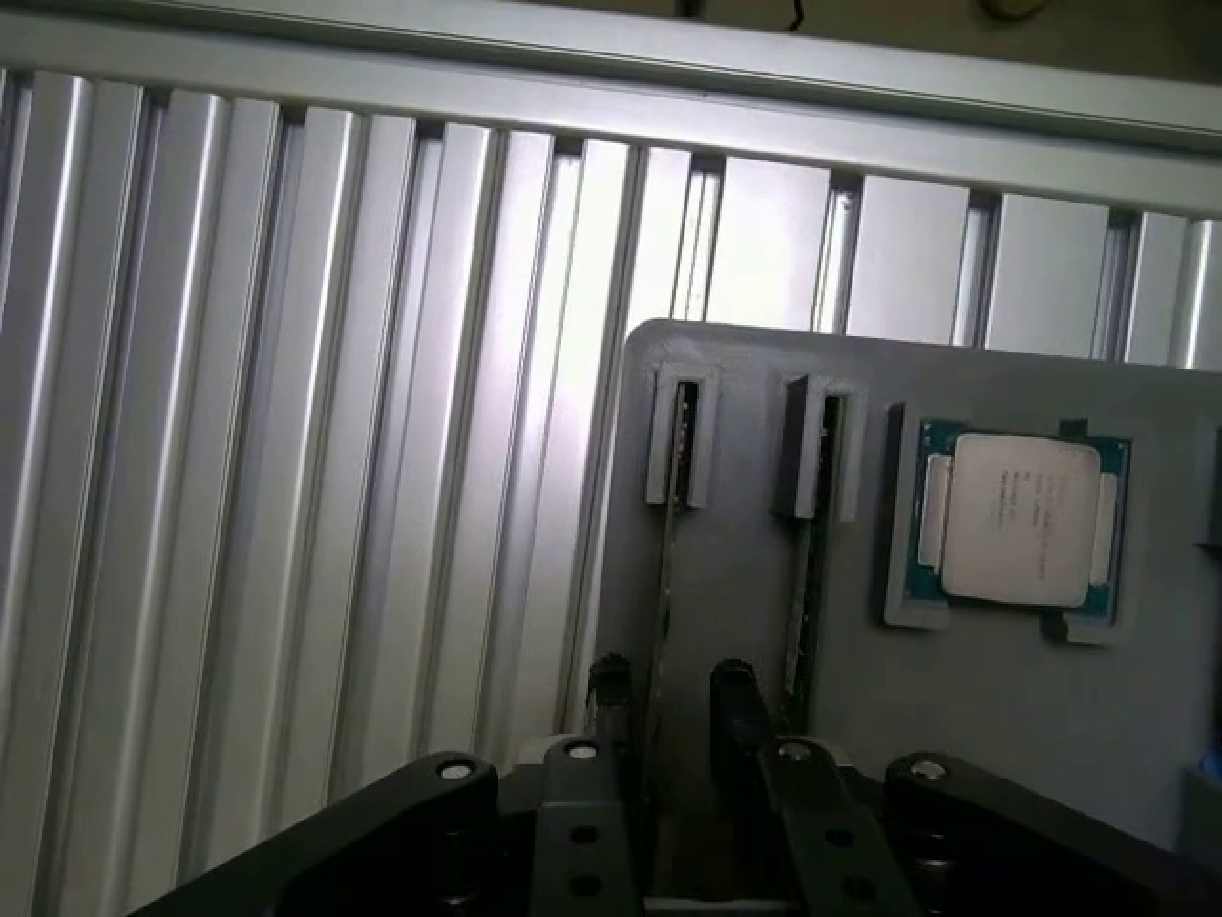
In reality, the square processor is 5 centimeters wide.
